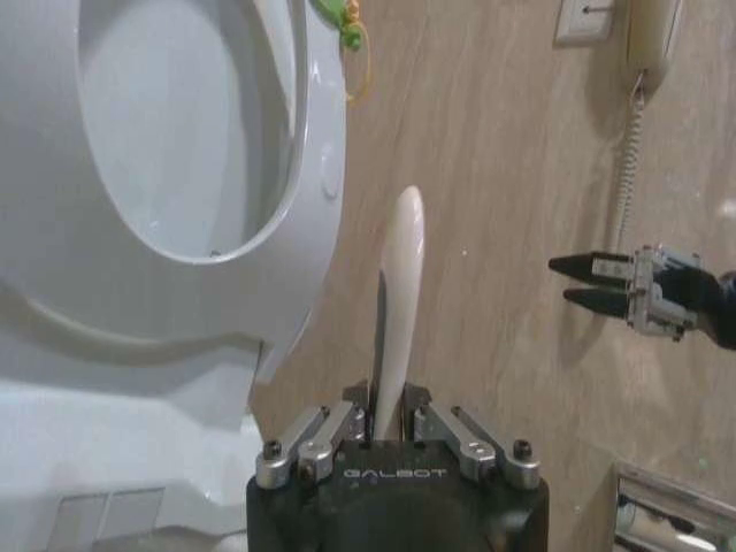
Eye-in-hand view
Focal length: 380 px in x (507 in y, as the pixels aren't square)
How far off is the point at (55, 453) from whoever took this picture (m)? 0.278
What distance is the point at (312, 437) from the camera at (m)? 0.134
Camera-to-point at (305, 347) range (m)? 0.802
